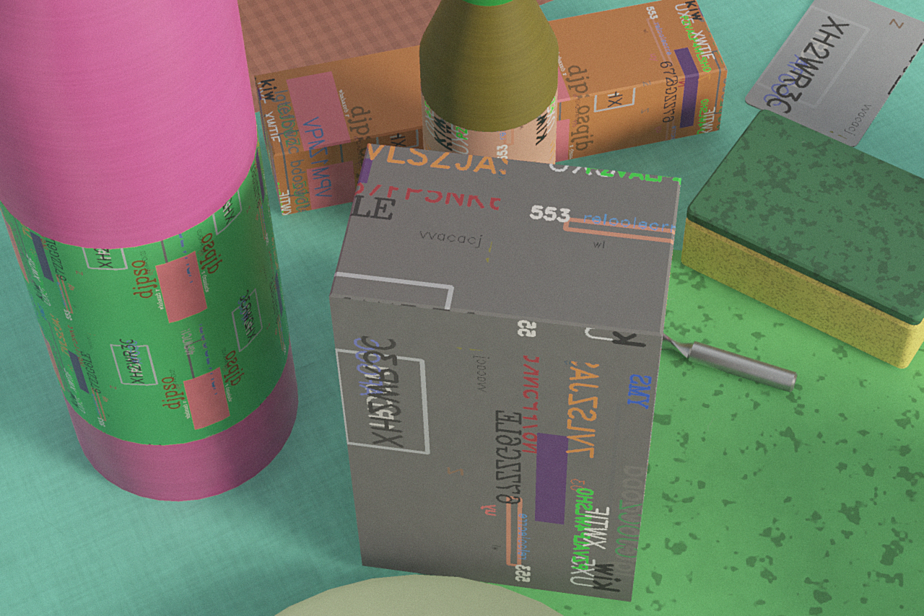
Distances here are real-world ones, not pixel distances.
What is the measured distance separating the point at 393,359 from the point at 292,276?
0.20 meters

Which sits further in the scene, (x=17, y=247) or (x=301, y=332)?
(x=301, y=332)

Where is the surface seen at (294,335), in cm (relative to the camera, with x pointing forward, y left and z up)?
(76.5, 6.8, -1.1)

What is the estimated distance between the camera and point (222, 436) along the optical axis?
69.3cm

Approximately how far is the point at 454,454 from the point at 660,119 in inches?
9.53

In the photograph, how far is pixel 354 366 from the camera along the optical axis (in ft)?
1.95

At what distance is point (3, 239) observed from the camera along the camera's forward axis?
0.80m

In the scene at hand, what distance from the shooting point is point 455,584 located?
671 mm

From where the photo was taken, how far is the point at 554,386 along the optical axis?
584 mm

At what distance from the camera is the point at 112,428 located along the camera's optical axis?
0.69 meters

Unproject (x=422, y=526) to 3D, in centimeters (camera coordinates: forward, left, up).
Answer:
(66.7, 1.4, -7.7)

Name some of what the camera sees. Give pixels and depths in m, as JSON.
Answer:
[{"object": "box", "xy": [600, 98], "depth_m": 0.790}]

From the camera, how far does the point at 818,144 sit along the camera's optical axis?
0.77m

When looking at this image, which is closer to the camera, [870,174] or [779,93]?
[870,174]

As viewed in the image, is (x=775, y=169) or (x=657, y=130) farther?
(x=657, y=130)

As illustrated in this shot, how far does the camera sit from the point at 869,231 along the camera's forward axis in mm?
743

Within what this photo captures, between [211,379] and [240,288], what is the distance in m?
0.04

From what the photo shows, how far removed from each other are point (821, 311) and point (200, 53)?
303mm
